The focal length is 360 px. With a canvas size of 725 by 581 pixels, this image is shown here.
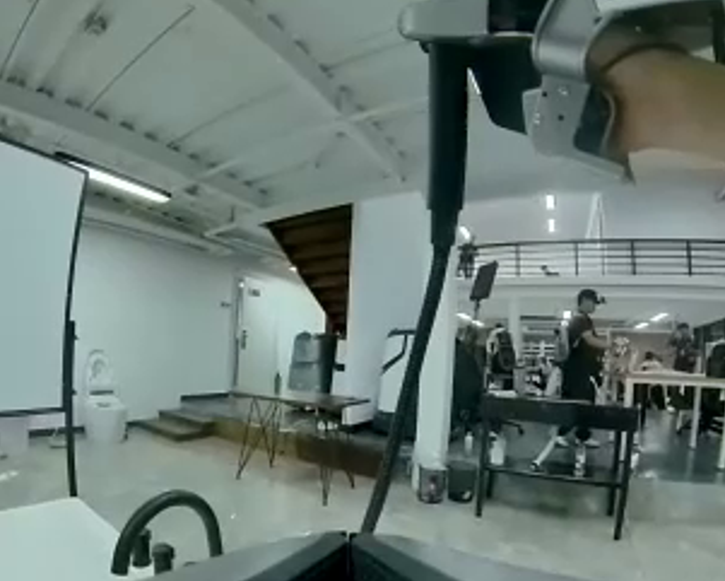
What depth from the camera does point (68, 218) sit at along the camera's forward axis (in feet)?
3.67

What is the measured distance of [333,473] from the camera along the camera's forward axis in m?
3.04

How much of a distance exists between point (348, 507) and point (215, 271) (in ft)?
13.50

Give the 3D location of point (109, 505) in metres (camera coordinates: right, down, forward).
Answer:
(-1.731, 1.408, 1.876)

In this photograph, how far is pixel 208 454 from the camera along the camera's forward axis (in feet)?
10.77

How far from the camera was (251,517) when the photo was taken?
6.666ft

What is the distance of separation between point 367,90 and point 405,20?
8.547 ft

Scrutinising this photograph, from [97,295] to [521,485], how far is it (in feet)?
16.35

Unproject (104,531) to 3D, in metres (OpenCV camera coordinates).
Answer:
(-0.697, 0.625, 0.708)

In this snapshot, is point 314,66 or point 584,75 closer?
point 584,75

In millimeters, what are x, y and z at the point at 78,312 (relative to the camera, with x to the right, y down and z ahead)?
(-3262, 142, 3540)

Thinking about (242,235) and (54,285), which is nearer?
(54,285)

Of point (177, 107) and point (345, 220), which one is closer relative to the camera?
point (177, 107)

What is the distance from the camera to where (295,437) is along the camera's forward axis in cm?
341.8

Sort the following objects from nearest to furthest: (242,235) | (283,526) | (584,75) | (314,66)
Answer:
(584,75) → (283,526) → (314,66) → (242,235)

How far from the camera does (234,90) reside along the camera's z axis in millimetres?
2467

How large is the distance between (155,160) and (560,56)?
3.60 m

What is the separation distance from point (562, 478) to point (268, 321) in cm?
450.6

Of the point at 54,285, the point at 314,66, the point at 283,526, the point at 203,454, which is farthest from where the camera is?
the point at 203,454

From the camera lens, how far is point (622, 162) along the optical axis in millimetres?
193

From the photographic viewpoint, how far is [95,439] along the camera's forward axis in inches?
127.32

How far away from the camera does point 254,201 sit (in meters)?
4.04

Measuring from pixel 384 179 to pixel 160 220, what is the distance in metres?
2.94
